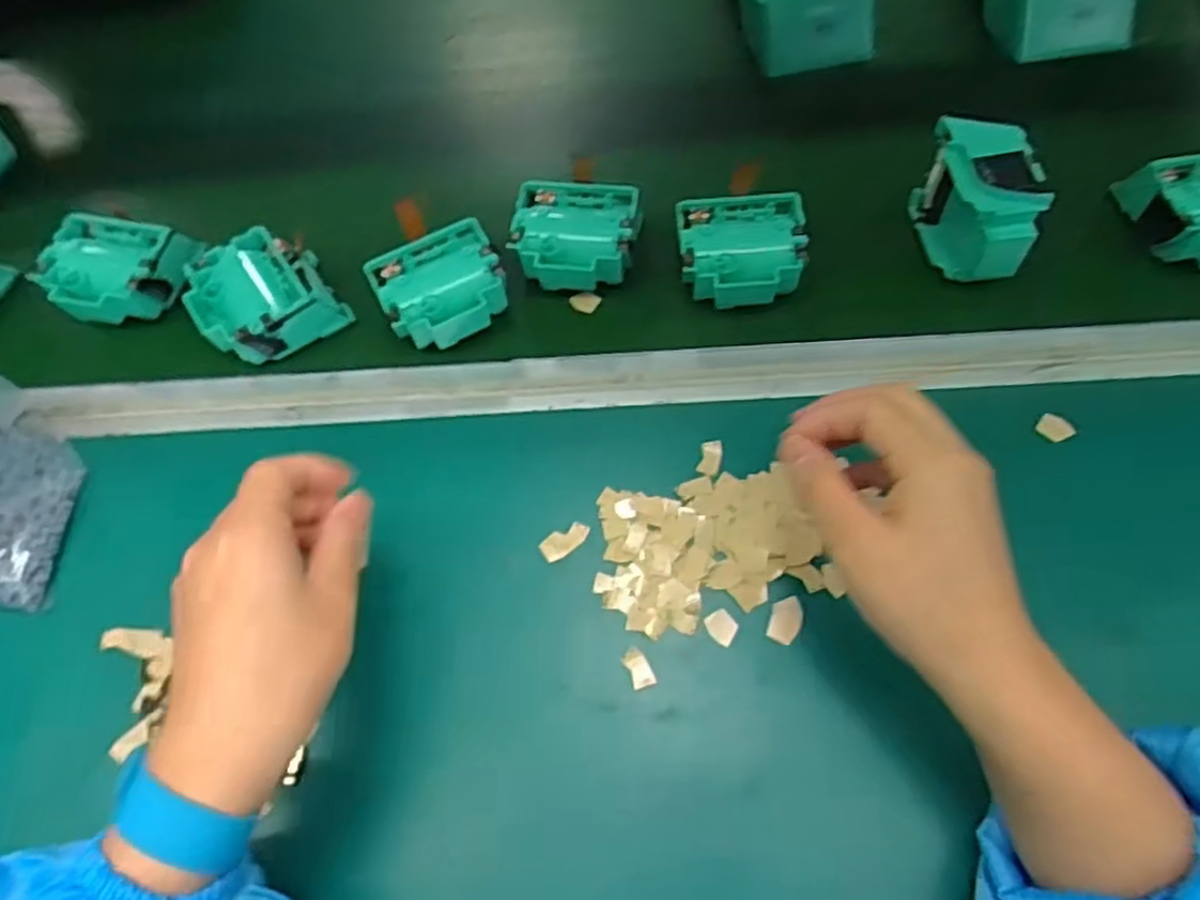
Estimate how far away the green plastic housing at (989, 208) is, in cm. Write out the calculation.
Opposite edges: (980, 120), (980, 281)
Actual size ≈ 9.5 cm
Apparent size = 281 − 120 = 161 px
Focal length ≈ 810 px
Depth = focal length × actual size ÷ apparent size = 810 × 9.5 ÷ 161 = 47.8 cm
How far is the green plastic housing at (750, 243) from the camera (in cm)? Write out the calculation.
Opposite edges: (678, 243), (808, 243)
Actual size ≈ 8.0 cm
Apparent size = 808 − 678 = 130 px
Depth = focal length × actual size ÷ apparent size = 810 × 8.0 ÷ 130 = 49.8 cm
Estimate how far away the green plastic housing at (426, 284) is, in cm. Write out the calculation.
Opposite edges: (384, 314), (500, 258)
Actual size ≈ 7.9 cm
Apparent size = √((500 − 384)² + (314 − 258)²) = 129 px
Depth = focal length × actual size ÷ apparent size = 810 × 7.9 ÷ 129 = 49.6 cm
